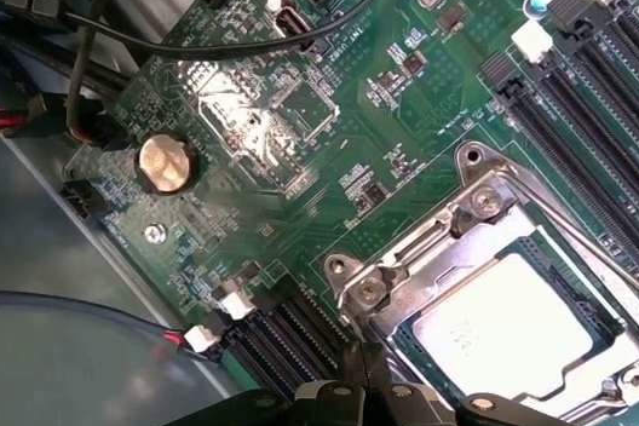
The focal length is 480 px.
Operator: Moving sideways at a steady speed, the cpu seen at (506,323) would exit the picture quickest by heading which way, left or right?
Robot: right
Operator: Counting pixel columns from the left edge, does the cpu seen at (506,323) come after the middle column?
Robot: yes
